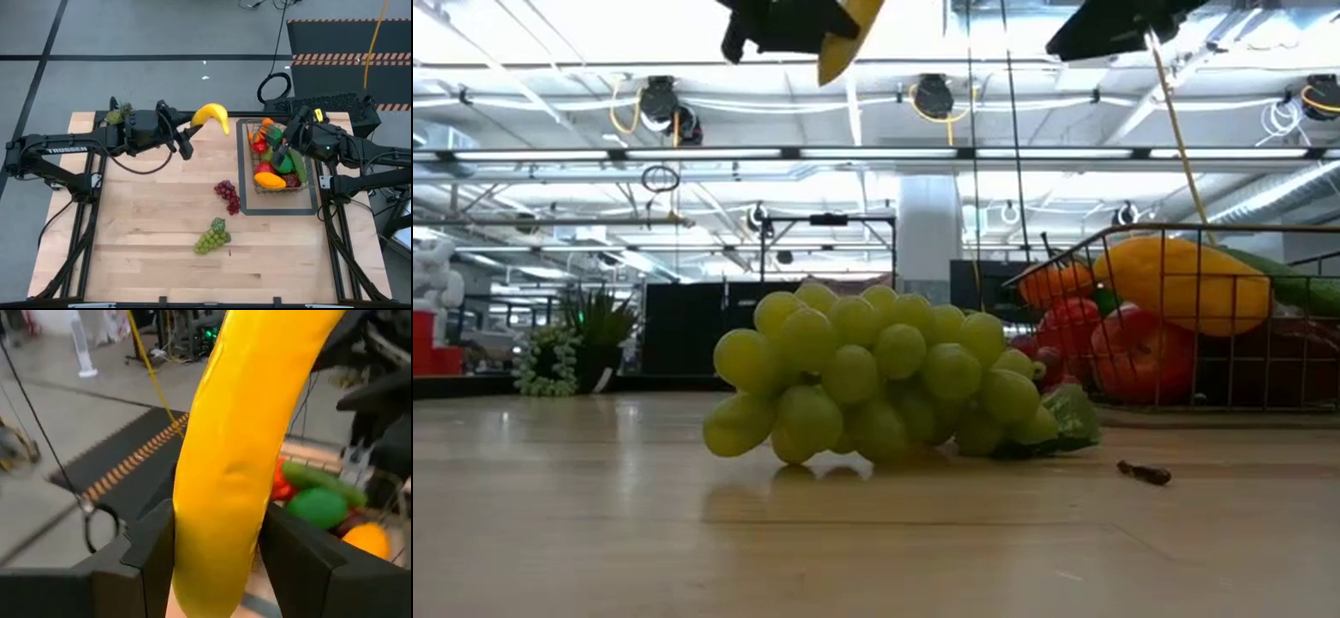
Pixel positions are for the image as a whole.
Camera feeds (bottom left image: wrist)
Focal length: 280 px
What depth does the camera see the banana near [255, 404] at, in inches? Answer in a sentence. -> The depth of the banana near [255, 404] is 3.0 inches.
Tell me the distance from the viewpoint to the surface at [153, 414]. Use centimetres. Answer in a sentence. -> In this image, the depth of the surface at [153, 414] is roughly 295.7 centimetres.
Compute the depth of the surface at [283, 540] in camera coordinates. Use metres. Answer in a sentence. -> The surface at [283, 540] sits 0.081 metres from the camera.
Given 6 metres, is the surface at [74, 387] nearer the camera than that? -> yes
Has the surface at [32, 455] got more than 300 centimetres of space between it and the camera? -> no
